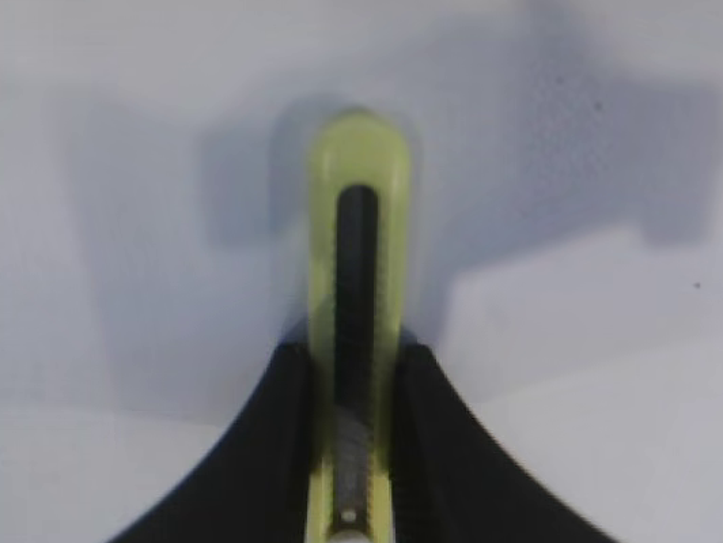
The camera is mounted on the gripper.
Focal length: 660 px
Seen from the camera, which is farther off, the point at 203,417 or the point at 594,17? the point at 203,417
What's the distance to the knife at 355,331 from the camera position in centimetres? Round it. 11 cm
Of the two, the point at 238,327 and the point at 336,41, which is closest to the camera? the point at 336,41
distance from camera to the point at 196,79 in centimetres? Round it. 9 cm
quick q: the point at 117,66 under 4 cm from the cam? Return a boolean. false
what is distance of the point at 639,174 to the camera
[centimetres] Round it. 11 cm
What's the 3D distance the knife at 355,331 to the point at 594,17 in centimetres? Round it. 6 cm
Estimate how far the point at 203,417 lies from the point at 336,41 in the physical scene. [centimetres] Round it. 7 cm
